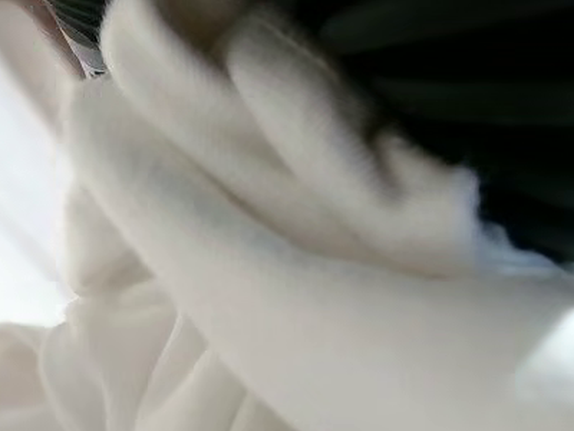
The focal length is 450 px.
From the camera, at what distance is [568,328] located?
0.063 metres

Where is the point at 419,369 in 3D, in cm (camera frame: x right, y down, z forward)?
(2.0, 2.3, 6.6)

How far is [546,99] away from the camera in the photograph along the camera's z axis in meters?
0.060

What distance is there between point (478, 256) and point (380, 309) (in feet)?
0.052

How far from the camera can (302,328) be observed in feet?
0.228

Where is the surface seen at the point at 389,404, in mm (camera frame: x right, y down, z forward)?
(16, 29, 68)

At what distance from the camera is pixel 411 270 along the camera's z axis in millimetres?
70

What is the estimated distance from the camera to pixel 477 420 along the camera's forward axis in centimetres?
6.3

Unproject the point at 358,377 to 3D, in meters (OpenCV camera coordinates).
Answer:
(0.011, 0.026, 0.069)

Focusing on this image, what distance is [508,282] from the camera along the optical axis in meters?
0.069

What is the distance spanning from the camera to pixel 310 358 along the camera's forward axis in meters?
0.070

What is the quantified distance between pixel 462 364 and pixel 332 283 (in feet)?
0.071

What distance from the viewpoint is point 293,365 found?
0.071 meters

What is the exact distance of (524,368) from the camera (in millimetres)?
62

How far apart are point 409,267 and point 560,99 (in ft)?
0.090
